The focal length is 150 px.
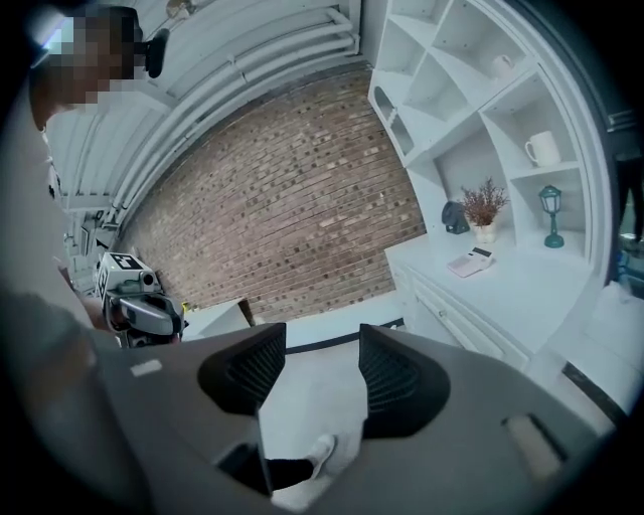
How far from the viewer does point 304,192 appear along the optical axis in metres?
1.160

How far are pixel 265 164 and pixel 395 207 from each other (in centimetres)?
113.8

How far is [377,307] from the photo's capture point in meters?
1.252

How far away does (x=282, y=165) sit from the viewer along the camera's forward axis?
113.4 cm

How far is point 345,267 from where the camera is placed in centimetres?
123.7

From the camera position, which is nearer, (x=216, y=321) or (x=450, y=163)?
(x=450, y=163)

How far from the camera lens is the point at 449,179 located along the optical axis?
856 millimetres

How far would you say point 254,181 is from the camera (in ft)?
3.868

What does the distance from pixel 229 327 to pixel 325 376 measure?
2.913 ft

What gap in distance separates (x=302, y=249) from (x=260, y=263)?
0.416 metres

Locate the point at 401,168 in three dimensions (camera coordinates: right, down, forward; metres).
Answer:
(0.631, -0.680, 1.042)

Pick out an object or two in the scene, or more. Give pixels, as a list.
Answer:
- calculator [471,263]
- dried plant [484,206]
- mug [541,149]
- small lamp-shaped ornament [552,213]

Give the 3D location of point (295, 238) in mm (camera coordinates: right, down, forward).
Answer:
(-225, -123, 1237)

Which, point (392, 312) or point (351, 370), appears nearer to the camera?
point (351, 370)

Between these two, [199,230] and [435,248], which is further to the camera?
[199,230]

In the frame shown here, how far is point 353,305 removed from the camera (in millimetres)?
1275

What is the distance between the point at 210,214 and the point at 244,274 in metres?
0.678

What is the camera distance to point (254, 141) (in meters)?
1.108
